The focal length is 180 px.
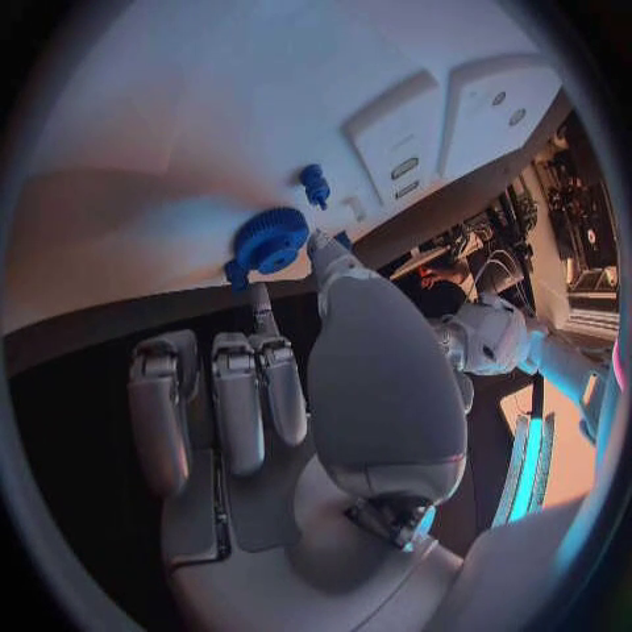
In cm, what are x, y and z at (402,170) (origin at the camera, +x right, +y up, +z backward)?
(6.8, 8.8, -10.6)

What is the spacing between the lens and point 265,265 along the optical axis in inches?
5.18

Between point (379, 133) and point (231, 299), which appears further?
point (231, 299)

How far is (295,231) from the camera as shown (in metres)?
0.120

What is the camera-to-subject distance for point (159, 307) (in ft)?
0.507

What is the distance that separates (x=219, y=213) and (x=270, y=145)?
45 mm

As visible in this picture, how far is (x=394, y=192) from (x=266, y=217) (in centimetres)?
11.3

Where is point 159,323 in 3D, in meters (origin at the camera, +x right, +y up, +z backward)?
(-0.203, -0.008, -0.187)

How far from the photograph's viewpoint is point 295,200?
0.113 metres

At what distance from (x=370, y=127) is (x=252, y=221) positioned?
0.085 m

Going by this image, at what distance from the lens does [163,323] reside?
192 mm

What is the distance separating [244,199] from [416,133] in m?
0.110

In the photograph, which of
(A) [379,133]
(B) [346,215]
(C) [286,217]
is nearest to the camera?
(A) [379,133]

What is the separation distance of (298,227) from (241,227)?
0.040m

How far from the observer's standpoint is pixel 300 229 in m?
0.122

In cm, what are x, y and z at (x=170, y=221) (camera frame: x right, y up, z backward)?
(-7.5, 4.0, -7.2)

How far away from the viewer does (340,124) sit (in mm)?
67

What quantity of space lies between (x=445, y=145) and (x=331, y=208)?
106 mm

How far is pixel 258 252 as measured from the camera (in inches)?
4.87

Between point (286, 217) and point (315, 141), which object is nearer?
point (315, 141)

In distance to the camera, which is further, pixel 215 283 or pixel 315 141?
pixel 215 283

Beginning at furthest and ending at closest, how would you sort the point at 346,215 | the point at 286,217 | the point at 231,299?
the point at 231,299 → the point at 346,215 → the point at 286,217

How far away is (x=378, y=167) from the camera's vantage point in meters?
0.098
